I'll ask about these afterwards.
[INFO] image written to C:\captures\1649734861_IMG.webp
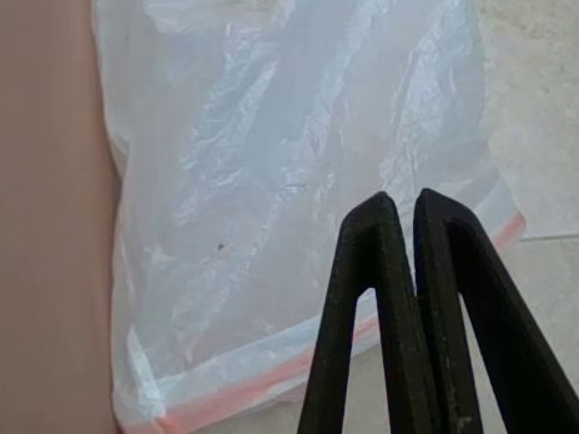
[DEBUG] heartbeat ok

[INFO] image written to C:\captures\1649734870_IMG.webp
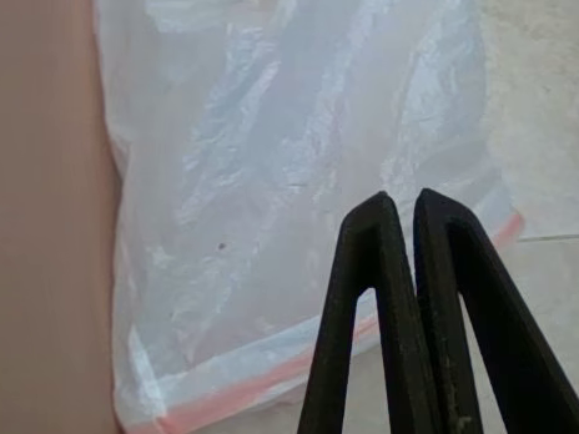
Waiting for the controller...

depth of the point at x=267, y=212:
58.4 centimeters
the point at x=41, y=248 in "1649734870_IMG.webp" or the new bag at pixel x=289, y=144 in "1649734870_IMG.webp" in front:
the point at x=41, y=248 in "1649734870_IMG.webp"
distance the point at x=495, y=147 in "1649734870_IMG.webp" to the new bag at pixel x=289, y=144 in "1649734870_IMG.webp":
22.4 centimeters
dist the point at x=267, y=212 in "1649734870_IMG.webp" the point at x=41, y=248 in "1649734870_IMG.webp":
16.6 centimeters
